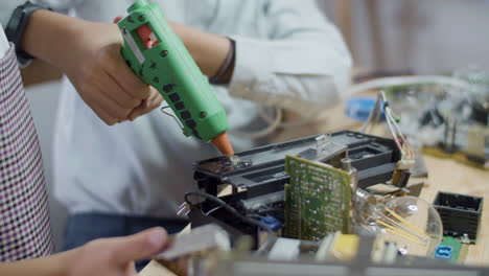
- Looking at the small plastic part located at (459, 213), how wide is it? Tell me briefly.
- Probably around 59 mm.
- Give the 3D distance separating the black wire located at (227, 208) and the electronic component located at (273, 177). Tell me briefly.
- About 66 mm.
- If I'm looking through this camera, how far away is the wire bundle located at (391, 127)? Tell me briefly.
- Somewhere near 948 mm.
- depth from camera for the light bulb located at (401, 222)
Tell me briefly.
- 819 mm, roughly.
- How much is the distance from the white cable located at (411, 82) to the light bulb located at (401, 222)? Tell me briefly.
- Just about 621 mm.
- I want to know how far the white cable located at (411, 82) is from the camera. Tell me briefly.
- That's 1385 mm.
